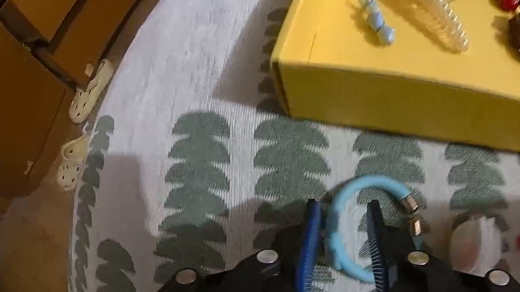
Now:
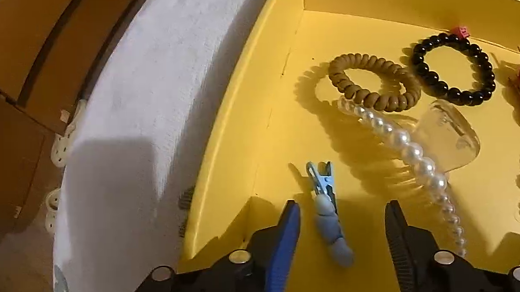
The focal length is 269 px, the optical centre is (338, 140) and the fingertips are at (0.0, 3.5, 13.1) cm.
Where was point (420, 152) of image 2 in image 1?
out of view
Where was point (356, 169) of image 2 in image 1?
[388, 5]
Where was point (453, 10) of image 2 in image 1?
out of view
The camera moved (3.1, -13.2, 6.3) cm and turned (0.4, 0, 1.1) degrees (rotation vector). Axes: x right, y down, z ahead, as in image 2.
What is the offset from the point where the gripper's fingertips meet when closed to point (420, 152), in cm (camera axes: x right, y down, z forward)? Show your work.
In image 1: out of view, so can't triangulate
Estimated depth ≈ 12.3 cm
Right of the camera ≈ 3.9 cm
Down from the camera ≈ 0.5 cm
From the fingertips = (right, down, depth) - fingertips = (3.9, 0.5, 12.3) - (0.0, 3.5, 13.1) = (3.9, -3.0, -0.8) cm
Between the fingers? no
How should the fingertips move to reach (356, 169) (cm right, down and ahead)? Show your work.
In image 1: (388, 5)
Lens distortion: too large to triangulate
Estimated depth ≈ 14.7 cm
Right of the camera = (x - centre x) × depth / focal length = (356 - 338) × 14.7 / 269 = 1.0 cm
Down from the camera = (y - centre y) × depth / focal length = (169 - 140) × 14.7 / 269 = 1.6 cm
From the fingertips = (right, down, depth) - fingertips = (1.0, 1.6, 14.7) - (0.0, 3.5, 13.1) = (1.0, -1.9, 1.6) cm
Between the fingers? no
